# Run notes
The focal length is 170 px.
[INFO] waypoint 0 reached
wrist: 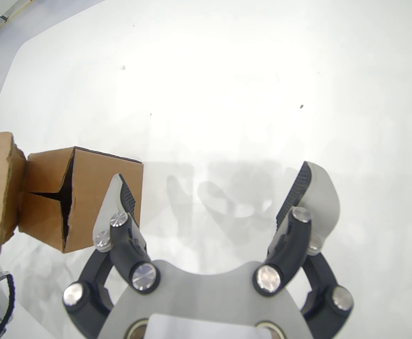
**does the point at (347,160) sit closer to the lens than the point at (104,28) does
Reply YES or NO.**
YES.

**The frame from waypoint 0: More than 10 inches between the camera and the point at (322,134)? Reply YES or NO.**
NO.

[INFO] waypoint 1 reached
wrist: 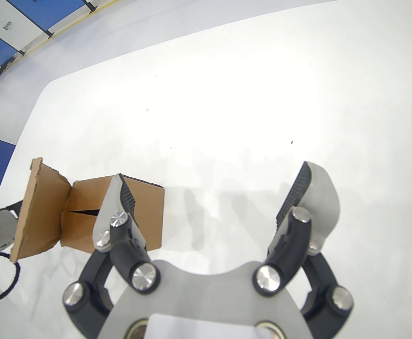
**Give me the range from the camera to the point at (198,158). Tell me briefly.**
It's about 9.6 inches away.

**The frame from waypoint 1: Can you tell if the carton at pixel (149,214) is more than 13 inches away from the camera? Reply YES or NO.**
NO.

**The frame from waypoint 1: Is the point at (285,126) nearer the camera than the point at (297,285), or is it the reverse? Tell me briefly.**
Closer: the point at (297,285)

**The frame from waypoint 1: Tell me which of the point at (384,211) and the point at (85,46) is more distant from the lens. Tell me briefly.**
The point at (85,46), by depth.

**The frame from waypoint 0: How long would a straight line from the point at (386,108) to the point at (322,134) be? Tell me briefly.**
They're about 2.1 inches apart.

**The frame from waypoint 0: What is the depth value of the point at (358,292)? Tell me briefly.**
It's about 4.8 inches away.

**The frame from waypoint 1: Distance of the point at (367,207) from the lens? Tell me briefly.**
Somewhere near 6.4 inches.

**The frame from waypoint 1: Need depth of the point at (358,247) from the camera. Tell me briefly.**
Looks like 6.1 inches.

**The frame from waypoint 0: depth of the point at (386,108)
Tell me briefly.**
Roughly 5.2 inches from the viewpoint.

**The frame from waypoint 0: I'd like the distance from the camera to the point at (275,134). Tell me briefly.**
Roughly 6.3 inches.

